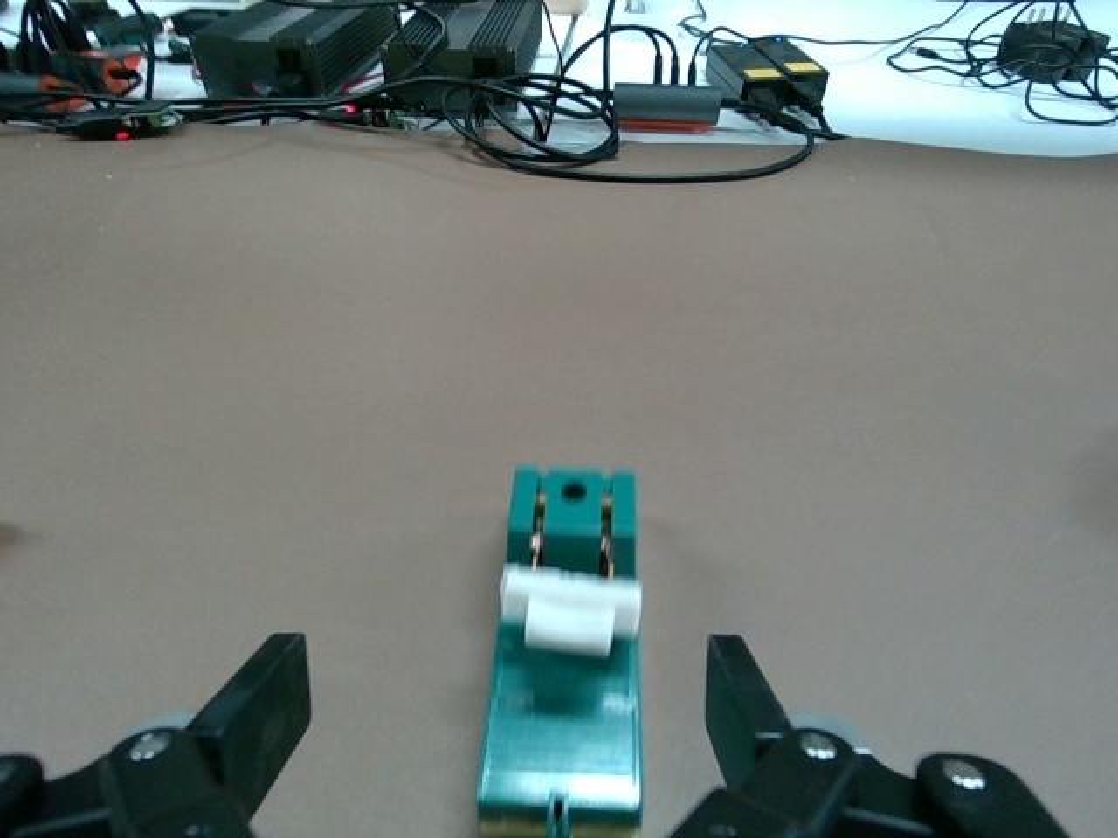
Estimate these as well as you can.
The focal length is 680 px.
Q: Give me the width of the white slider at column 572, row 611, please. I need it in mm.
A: Around 22 mm.
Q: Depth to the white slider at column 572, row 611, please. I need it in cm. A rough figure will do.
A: Around 18 cm.
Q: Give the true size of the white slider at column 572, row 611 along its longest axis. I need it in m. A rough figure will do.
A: Around 0.04 m.
